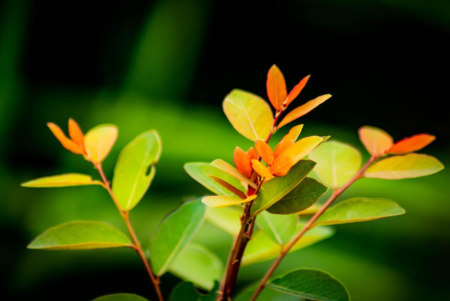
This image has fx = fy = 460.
The sunlit leaf @ column 80, row 236 — real length?
=> approximately 3.8 centimetres
What's the biggest dimension of the yellow leaf @ column 224, row 200?
=> approximately 1.7 centimetres
Which one's further back, the sunlit leaf @ column 80, row 236 or the yellow leaf @ column 224, row 200?
=> the sunlit leaf
